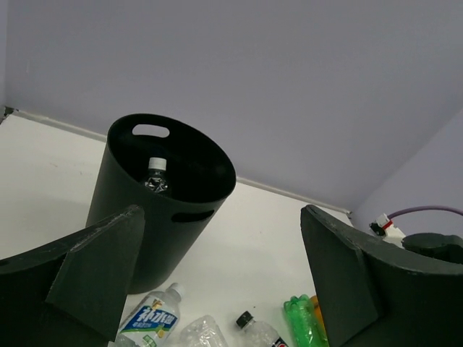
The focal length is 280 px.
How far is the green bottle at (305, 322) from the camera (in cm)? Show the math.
Physical span ~ 5.6 cm
Edges: (291, 328), (316, 319)
Span in pixels = sqrt((316 - 291)**2 + (328 - 319)**2) = 27 px
Distance = focal length * physical span / span in pixels = 280 * 5.6 / 27 = 58.1 cm
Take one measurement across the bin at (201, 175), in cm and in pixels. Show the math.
Physical span ~ 16.7 cm
Edges: (101, 164), (197, 236)
Span in pixels = sqrt((197 - 101)**2 + (236 - 164)**2) = 120 px
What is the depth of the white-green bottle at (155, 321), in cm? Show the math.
Physical span ~ 6.1 cm
Edges: (137, 306), (169, 333)
Span in pixels = sqrt((169 - 137)**2 + (333 - 306)**2) = 42 px
Distance = focal length * physical span / span in pixels = 280 * 6.1 / 42 = 40.7 cm
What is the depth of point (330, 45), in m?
0.697
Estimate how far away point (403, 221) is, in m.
0.958
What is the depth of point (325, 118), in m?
0.835
